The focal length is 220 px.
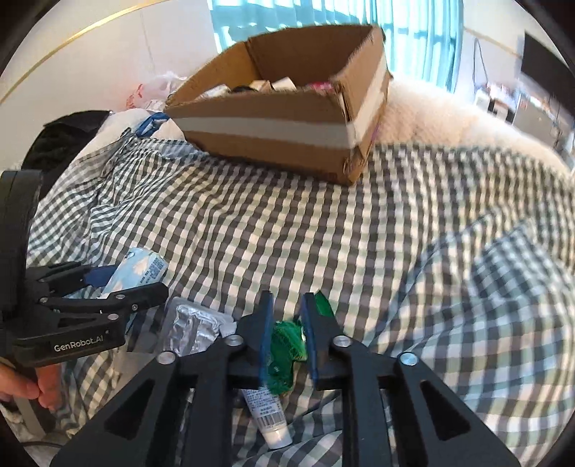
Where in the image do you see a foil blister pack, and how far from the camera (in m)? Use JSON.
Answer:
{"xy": [194, 326], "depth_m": 0.178}

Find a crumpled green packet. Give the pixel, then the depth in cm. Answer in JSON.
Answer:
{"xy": [287, 338], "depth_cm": 15.0}

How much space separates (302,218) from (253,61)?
0.345 meters

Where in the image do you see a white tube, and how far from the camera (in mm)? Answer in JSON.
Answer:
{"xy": [268, 413], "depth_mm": 122}

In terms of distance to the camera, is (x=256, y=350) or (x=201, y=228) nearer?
(x=256, y=350)

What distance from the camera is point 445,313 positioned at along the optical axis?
0.444 ft

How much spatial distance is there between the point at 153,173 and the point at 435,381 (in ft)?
1.327

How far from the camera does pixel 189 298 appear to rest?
205 mm

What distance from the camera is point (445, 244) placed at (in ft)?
0.558

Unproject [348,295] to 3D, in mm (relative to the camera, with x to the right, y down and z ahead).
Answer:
(54, 48, 184)

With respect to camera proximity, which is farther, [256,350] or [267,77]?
[267,77]

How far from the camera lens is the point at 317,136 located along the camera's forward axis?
0.184m

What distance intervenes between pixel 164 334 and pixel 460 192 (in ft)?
1.167

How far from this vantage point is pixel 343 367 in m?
0.067

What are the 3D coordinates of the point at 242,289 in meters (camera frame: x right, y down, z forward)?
(-0.041, 0.045, 0.196)

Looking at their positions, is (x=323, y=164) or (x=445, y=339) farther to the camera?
(x=323, y=164)

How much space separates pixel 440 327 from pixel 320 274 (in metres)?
0.116

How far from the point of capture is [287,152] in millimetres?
225

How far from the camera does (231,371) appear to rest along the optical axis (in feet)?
0.211

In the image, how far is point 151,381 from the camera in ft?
0.163

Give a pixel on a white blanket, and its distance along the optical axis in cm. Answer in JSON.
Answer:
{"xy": [449, 122], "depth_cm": 22.0}

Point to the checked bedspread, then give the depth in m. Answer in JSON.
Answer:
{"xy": [323, 233], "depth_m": 0.218}
